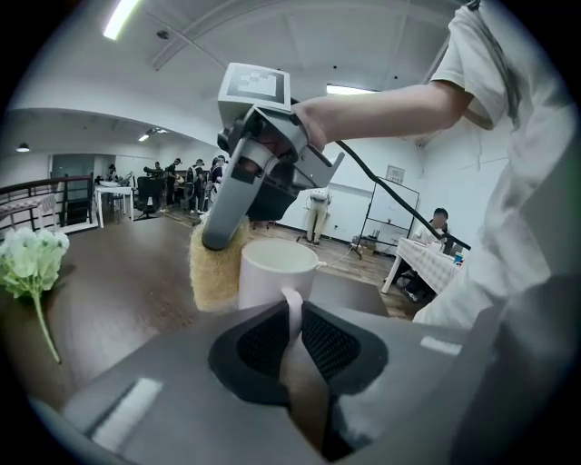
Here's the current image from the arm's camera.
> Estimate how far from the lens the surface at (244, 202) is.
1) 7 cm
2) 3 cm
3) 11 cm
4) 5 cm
3
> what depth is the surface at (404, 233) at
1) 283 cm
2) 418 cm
1
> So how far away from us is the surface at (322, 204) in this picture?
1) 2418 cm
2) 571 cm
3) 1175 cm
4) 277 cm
4
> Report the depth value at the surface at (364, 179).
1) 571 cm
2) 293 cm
2
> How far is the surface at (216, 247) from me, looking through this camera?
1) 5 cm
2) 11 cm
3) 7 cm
2
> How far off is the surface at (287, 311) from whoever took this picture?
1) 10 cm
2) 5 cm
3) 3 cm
1
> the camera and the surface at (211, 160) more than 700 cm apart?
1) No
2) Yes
1
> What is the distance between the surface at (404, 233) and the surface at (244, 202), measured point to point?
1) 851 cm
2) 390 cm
2
